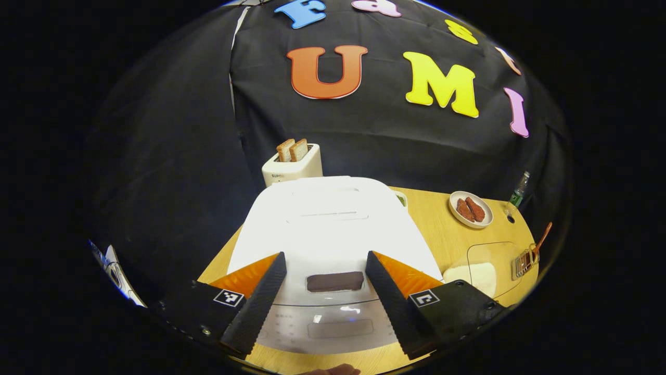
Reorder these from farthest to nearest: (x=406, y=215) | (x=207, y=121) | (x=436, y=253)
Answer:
(x=207, y=121), (x=436, y=253), (x=406, y=215)

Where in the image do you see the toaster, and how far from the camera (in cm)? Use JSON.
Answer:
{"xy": [292, 169], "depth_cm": 38.4}

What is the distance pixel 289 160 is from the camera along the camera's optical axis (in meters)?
0.44

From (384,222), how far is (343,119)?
0.53m

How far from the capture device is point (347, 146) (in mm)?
653

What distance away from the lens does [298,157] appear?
438 mm

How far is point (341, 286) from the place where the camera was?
132 mm

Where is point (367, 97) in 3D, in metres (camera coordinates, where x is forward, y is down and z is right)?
(0.535, -0.400, 0.134)

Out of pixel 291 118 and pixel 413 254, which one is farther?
pixel 291 118

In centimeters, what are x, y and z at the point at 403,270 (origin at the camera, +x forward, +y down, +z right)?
(11.1, 7.4, 5.8)

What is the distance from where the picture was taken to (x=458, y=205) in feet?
1.53

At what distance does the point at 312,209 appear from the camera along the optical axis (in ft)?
0.76

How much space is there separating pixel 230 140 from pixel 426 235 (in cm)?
83.7

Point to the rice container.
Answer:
[486,267]

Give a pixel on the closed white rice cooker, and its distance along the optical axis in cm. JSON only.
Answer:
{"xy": [333, 229], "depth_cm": 20.6}

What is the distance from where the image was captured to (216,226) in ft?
2.08

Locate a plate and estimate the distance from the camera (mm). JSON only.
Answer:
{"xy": [471, 210], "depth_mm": 438}

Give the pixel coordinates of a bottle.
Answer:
[519,190]

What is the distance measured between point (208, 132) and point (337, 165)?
58.2 centimetres

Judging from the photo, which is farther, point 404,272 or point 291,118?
point 291,118

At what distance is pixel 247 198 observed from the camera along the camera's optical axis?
2.535 ft

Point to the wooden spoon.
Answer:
(543, 238)
